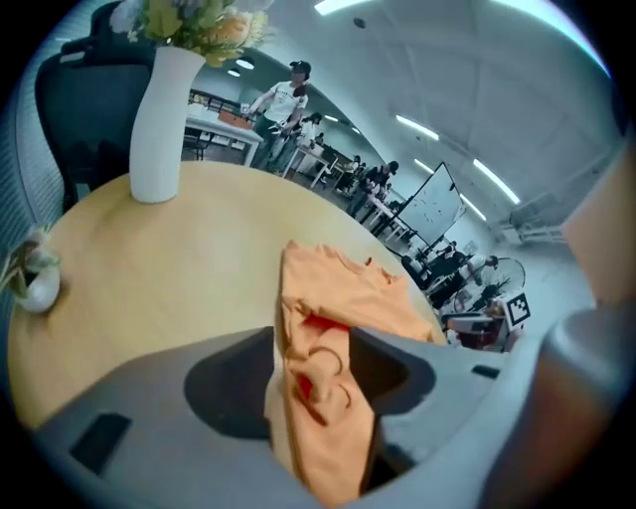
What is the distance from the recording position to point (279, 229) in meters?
0.323

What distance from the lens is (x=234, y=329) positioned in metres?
0.144

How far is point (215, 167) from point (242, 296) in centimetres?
42.0

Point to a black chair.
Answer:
(75,94)

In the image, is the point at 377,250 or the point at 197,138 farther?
the point at 197,138

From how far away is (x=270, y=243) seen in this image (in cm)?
27.7

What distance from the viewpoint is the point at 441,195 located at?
152.0 cm

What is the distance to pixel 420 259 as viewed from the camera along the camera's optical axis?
1922 mm

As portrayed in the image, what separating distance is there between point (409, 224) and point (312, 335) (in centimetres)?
212.2

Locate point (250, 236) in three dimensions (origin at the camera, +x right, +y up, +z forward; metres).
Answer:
(-0.118, 0.033, 0.260)

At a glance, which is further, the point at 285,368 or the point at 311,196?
the point at 311,196

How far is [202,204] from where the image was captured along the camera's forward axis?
0.242 metres

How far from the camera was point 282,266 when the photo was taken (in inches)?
9.87

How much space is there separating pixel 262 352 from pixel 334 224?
479mm

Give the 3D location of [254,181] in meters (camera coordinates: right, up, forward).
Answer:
(-0.190, 0.230, 0.426)

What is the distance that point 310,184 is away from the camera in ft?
11.892

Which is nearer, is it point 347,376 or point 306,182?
point 347,376

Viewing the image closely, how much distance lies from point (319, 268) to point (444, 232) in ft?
8.962
